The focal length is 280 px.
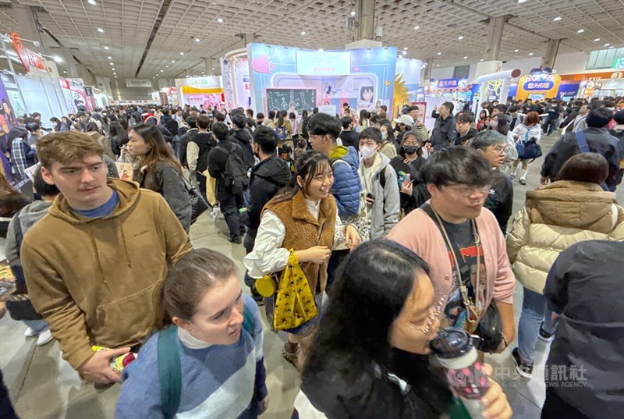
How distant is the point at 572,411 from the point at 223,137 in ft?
12.6

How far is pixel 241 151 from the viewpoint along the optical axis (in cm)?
399

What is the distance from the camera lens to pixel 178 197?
7.43ft

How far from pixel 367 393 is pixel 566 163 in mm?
1956

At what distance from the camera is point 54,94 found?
9.34 metres

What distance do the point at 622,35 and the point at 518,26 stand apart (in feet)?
27.1

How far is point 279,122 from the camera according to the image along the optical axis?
6.87 meters

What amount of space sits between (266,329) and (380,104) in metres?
10.1

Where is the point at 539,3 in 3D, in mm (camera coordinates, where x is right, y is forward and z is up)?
(9211, 11422, 8342)

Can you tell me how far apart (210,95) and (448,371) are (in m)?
17.8

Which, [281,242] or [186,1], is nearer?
[281,242]

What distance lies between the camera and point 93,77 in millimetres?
33938

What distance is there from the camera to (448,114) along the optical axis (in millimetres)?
4984

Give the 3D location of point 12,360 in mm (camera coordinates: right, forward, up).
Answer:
(-2464, 2322, -1246)

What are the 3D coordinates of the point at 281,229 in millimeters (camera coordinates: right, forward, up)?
(-181, 1656, -119)

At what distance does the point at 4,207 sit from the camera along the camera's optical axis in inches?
84.3

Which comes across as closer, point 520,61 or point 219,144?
point 219,144

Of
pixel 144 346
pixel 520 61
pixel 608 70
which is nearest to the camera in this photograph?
pixel 144 346

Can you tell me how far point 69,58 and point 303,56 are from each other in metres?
17.8

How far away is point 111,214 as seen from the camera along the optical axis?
4.17 feet

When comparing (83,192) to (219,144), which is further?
(219,144)

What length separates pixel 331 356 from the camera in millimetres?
825

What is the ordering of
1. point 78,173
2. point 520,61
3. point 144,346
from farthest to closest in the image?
point 520,61 > point 78,173 > point 144,346
